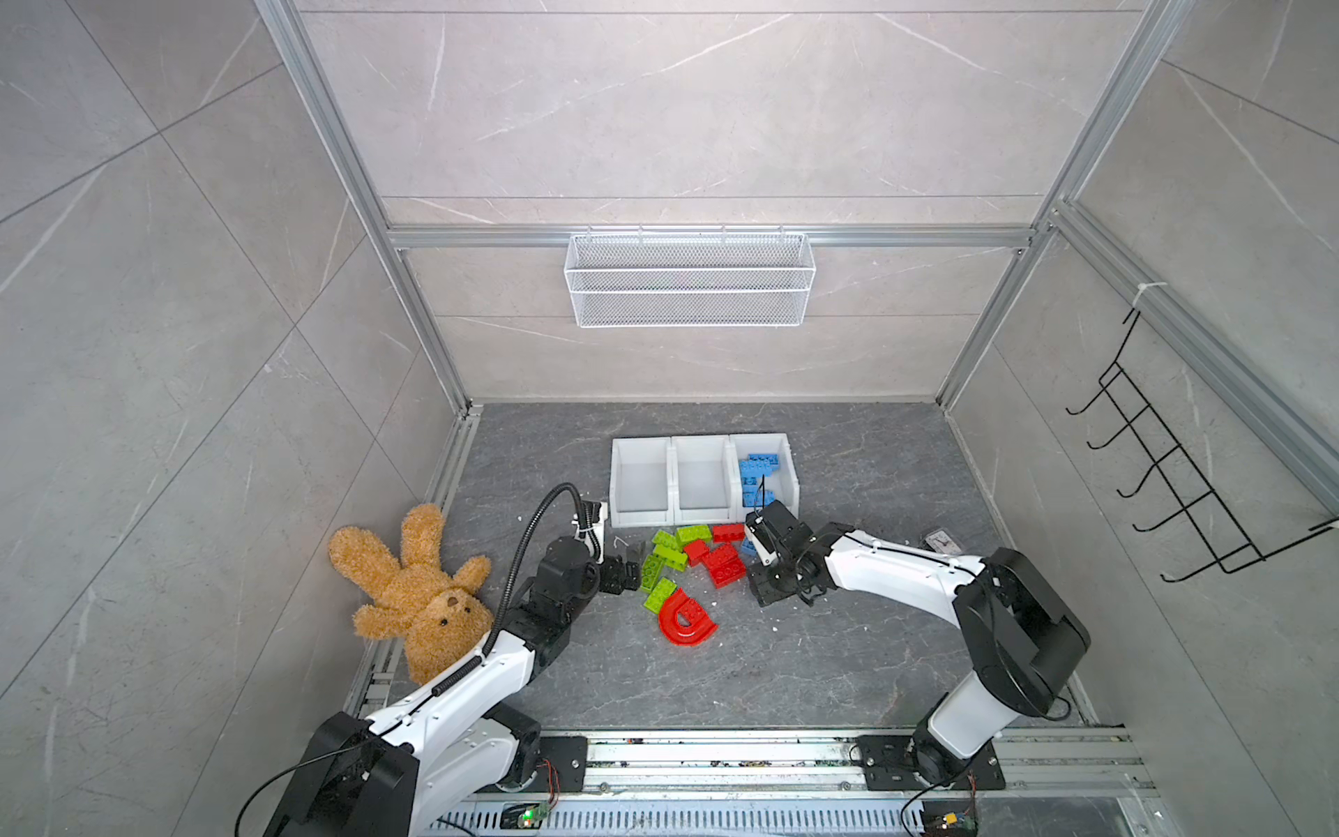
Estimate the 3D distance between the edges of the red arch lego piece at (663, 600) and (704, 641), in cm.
9.7
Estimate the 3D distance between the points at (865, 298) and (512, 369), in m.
0.81
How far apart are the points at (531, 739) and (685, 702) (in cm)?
25.0
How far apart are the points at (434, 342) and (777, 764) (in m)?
1.03
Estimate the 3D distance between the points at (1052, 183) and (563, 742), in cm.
122.8
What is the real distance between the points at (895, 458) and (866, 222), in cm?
50.1
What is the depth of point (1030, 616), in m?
0.50
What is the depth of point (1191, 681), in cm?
67.9
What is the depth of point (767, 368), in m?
1.20
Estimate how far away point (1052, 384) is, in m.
0.94
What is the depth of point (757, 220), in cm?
93.0
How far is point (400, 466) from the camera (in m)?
1.02
